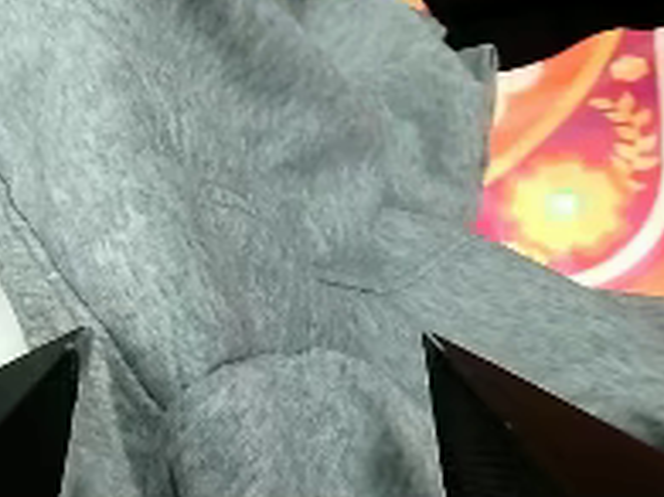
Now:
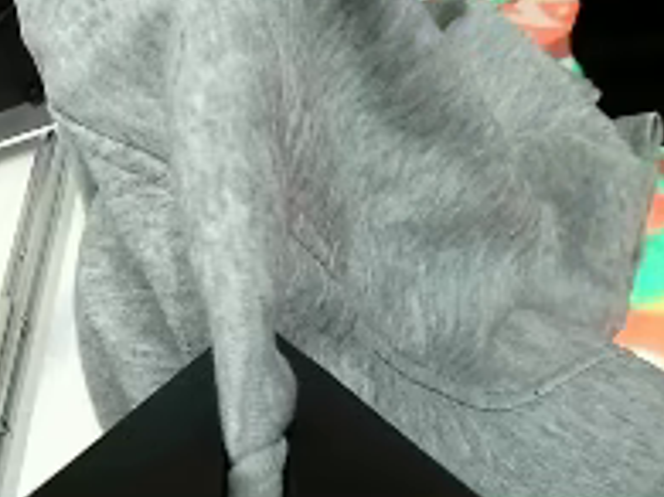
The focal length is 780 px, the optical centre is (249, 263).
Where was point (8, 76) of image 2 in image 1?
out of view
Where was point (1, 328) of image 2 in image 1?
out of view
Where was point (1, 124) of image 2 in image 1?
out of view
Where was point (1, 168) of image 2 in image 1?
out of view
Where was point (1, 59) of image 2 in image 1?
out of view
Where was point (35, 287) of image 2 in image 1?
out of view
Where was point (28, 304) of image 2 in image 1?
out of view
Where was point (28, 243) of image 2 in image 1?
out of view
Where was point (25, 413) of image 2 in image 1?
out of view
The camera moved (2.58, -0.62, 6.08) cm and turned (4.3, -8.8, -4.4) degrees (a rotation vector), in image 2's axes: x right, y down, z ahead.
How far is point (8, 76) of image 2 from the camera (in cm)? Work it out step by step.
Match in image 1: out of view, so can't triangulate
Depth: about 66.1 cm
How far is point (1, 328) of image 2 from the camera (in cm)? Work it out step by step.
Match in image 1: out of view, so can't triangulate
Depth: about 54.7 cm
